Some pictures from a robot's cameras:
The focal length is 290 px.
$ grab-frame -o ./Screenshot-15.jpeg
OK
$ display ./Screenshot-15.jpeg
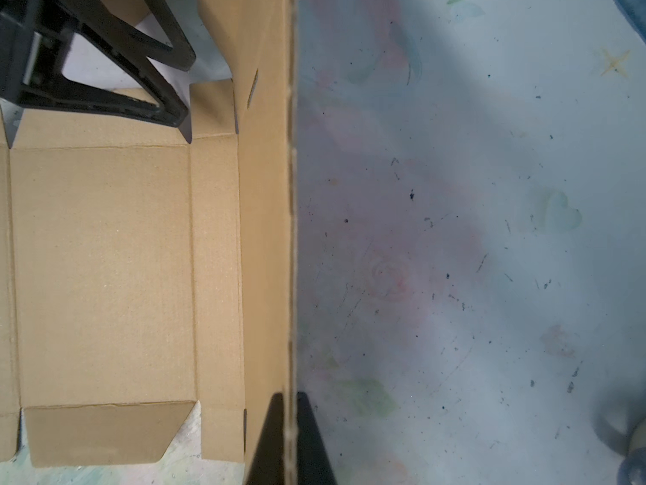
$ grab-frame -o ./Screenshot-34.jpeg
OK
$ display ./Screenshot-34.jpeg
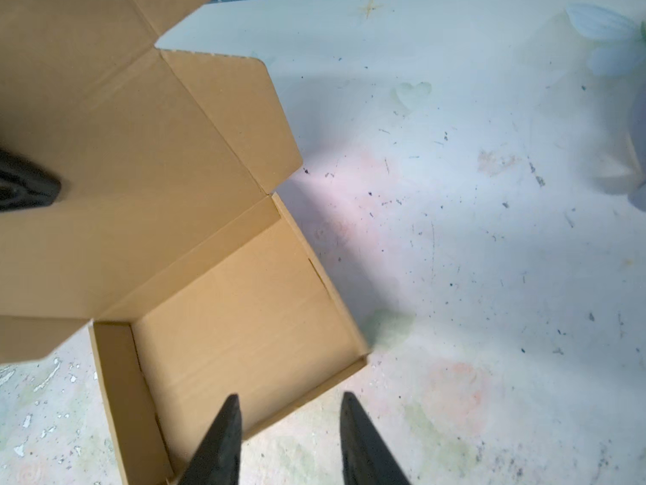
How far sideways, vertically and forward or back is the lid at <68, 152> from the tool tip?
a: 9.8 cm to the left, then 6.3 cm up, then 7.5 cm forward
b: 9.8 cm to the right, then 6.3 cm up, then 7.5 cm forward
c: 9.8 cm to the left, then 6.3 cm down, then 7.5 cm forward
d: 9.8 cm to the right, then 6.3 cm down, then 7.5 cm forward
a

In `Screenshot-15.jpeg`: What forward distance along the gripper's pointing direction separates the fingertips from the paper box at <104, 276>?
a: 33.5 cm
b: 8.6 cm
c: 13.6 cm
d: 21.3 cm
c

